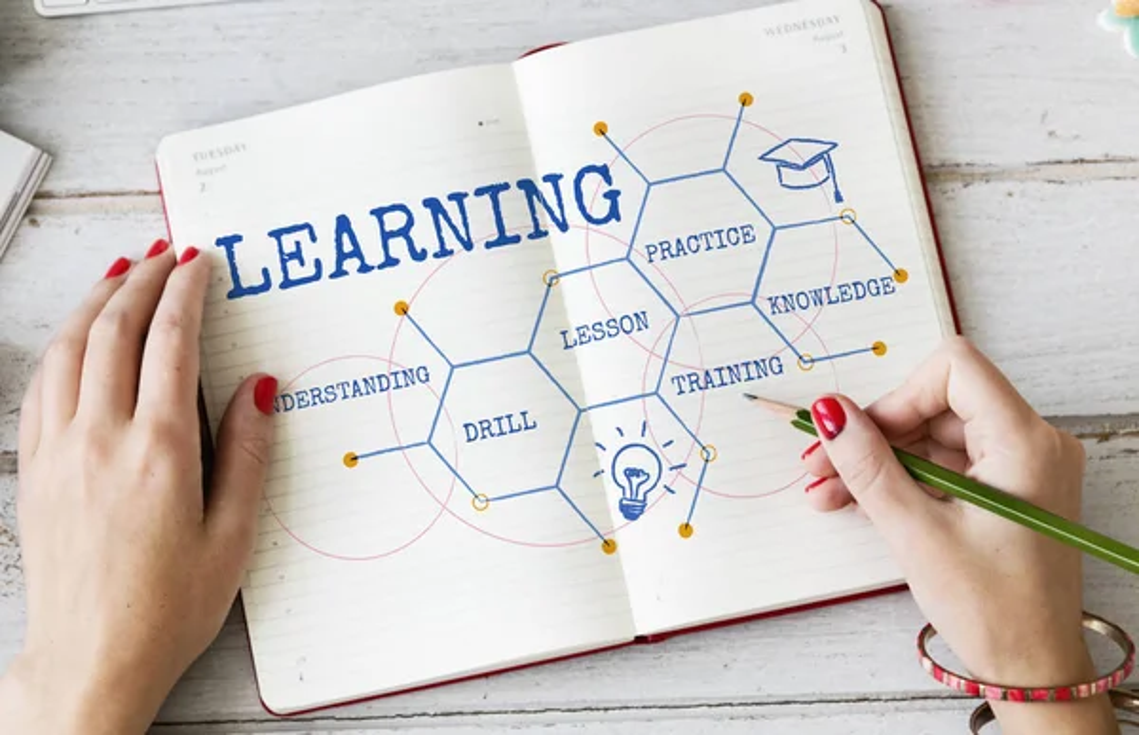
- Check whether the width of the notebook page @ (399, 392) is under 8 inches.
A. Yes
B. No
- A
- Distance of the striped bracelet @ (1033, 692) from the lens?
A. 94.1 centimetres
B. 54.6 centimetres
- B
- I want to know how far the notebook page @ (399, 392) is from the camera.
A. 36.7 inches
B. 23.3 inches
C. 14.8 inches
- B
